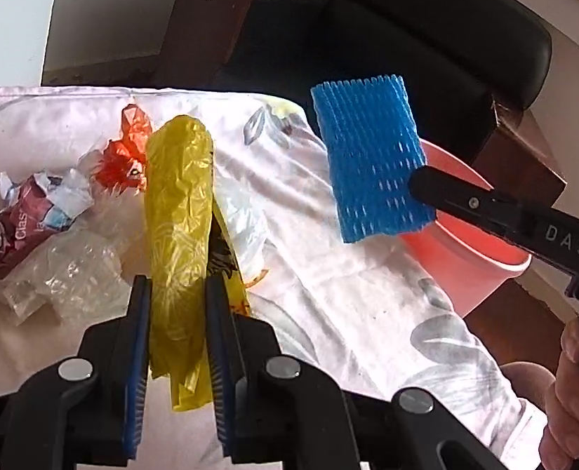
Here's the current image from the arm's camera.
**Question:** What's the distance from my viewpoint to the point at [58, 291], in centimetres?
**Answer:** 18.0

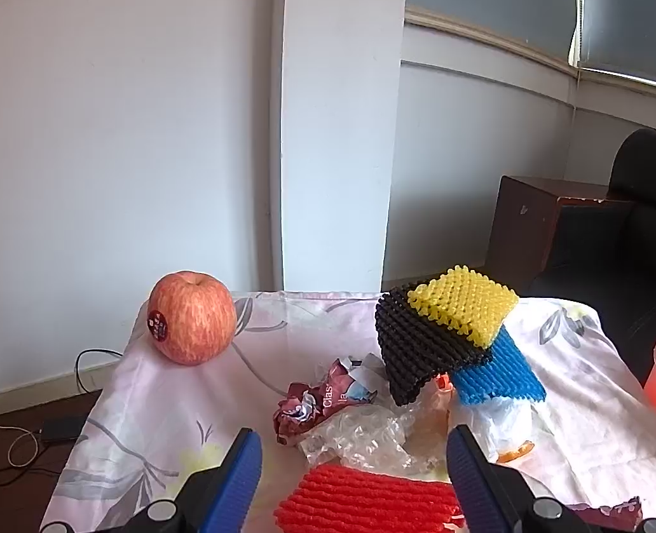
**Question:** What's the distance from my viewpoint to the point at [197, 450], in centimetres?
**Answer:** 24.1

